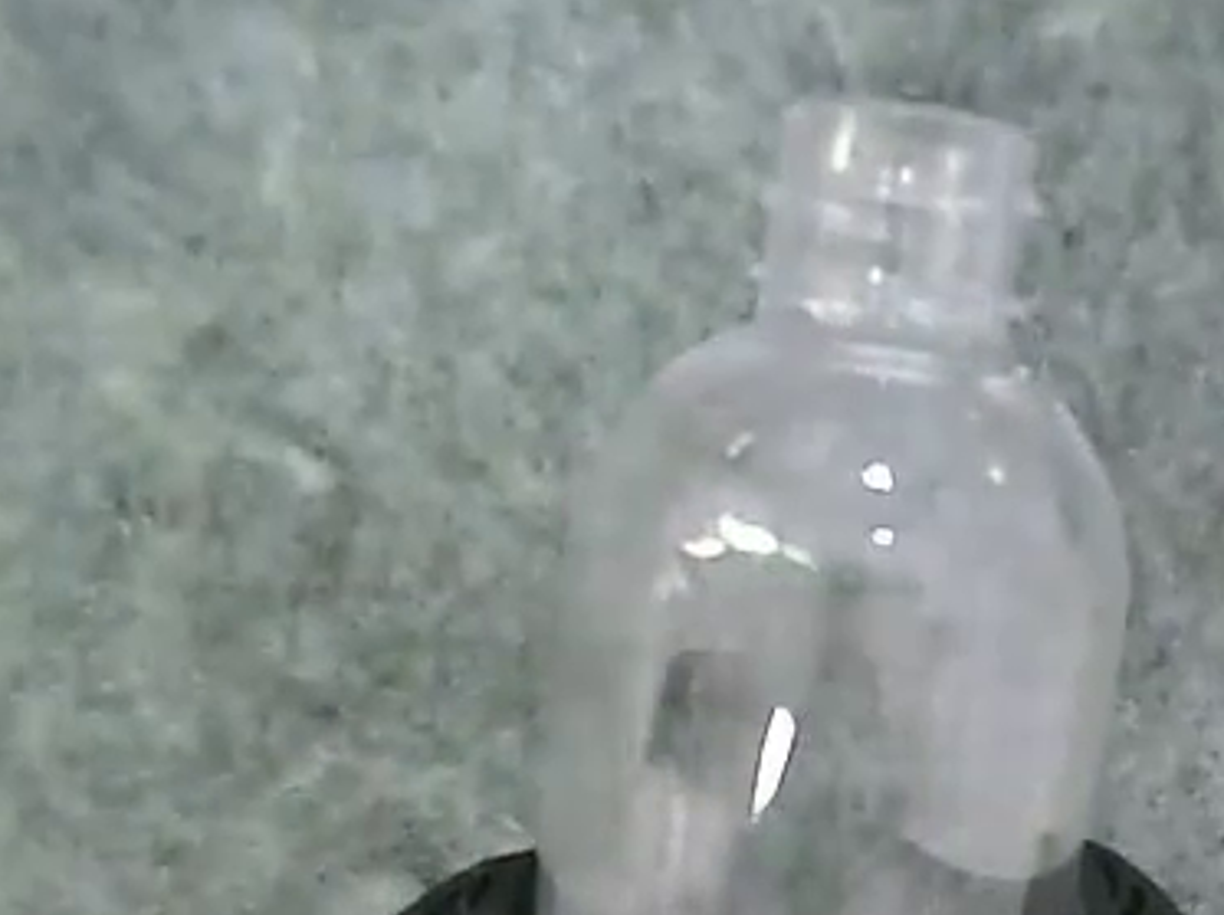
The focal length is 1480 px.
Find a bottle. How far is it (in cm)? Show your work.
Pixel: (844, 637)
Opposite edges: (545, 751), (1088, 821)
Span in pixels = sqrt((1088 - 545)^2 + (821 - 751)^2) = 547 px
Real span: about 4.9 cm
Depth = focal length * real span / span in pixels = 1480 * 4.9 / 547 = 13.3 cm
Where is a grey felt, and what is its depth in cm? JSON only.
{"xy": [231, 221], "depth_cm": 11.5}
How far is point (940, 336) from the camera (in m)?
0.119
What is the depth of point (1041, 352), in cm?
13.1
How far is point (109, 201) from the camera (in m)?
0.113
